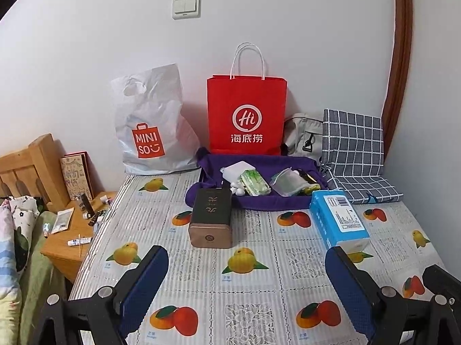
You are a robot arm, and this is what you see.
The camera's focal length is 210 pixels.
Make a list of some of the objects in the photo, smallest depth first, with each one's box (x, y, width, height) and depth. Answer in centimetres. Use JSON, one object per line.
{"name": "blue and white box", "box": [310, 190, 60, 64], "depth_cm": 39.9}
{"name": "white plastic bag", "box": [111, 64, 88, 111], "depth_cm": 49.7}
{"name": "clear plastic bag", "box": [270, 168, 39, 29], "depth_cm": 52.9}
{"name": "red paper bag", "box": [207, 43, 80, 112], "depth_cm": 57.8}
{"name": "purple cloth basket", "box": [185, 148, 143, 63], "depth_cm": 60.2}
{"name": "checkered fabric box", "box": [321, 110, 82, 93], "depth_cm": 61.7}

